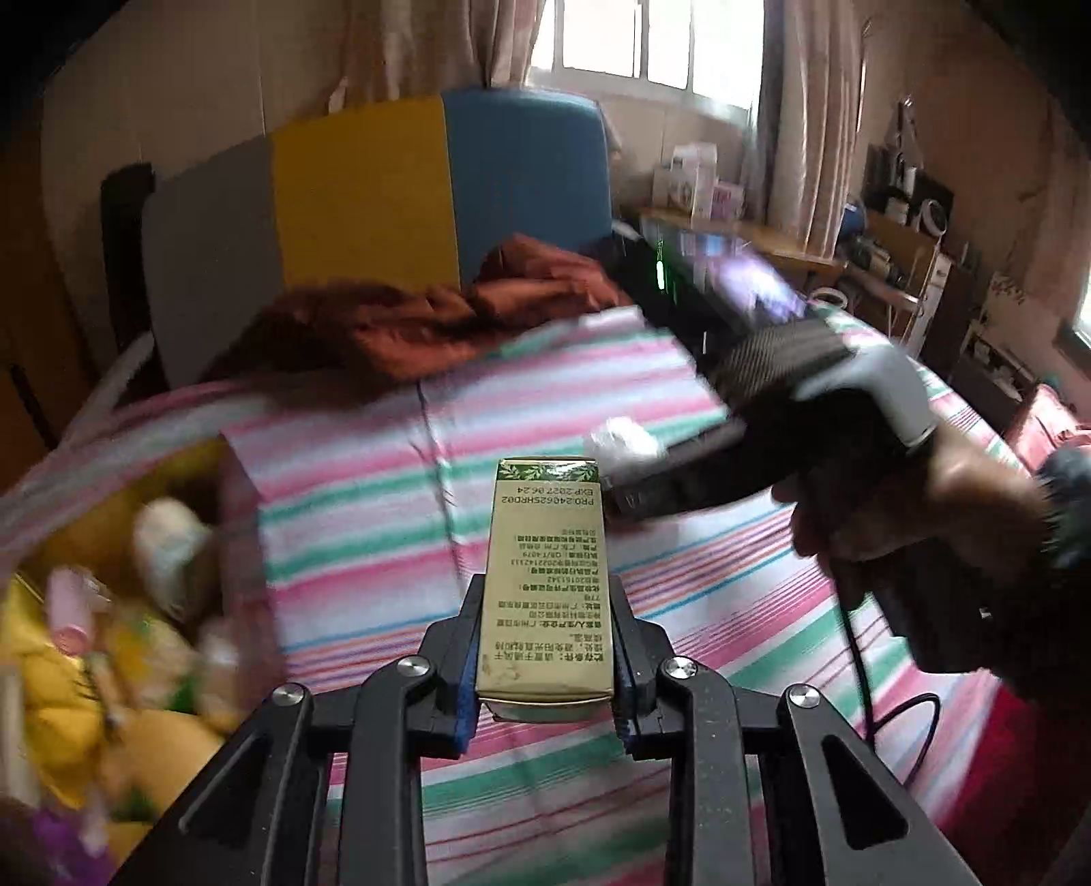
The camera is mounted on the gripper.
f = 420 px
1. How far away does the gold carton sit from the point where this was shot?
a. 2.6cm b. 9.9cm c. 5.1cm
b. 9.9cm
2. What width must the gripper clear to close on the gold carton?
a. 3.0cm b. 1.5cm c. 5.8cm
a. 3.0cm
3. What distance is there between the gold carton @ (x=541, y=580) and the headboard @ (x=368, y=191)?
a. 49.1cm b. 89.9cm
b. 89.9cm
